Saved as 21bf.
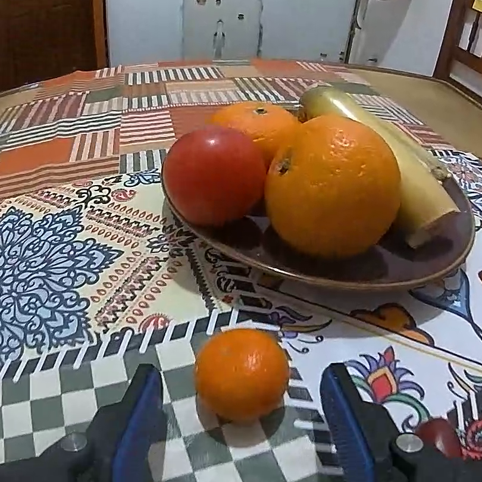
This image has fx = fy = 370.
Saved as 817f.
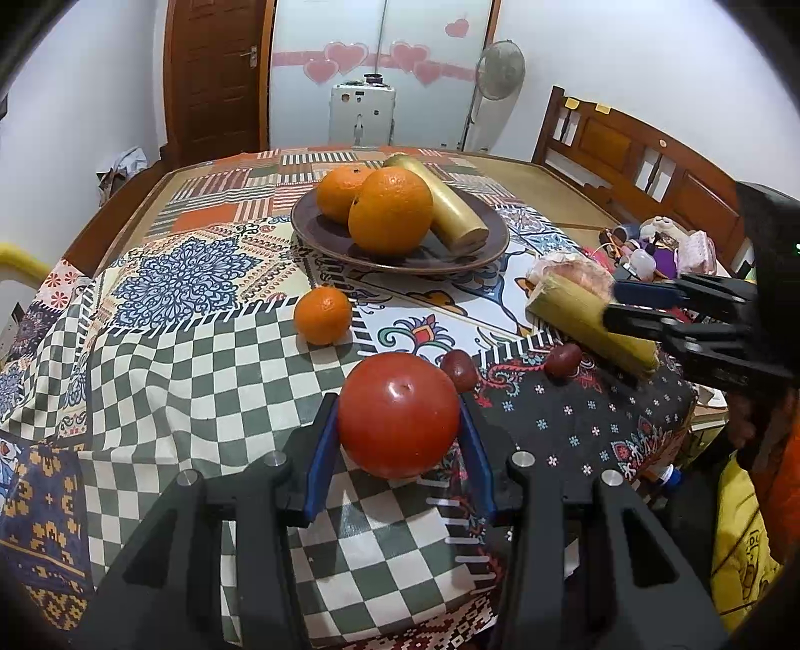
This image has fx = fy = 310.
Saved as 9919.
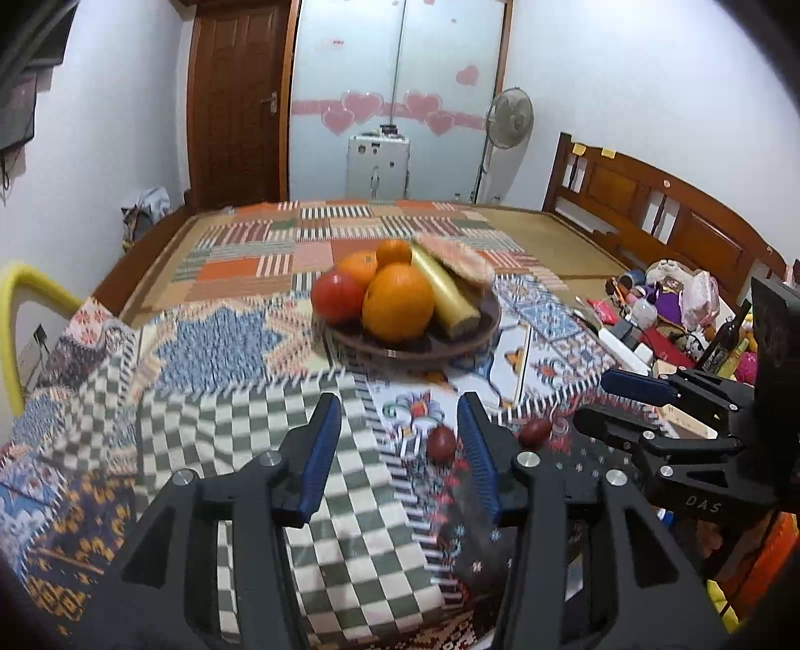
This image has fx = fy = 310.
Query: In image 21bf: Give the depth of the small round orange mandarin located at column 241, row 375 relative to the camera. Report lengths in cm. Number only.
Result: 11.8
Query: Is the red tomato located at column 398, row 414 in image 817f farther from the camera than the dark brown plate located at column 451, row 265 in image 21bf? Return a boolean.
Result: False
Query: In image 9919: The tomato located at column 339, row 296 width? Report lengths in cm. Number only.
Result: 4.9
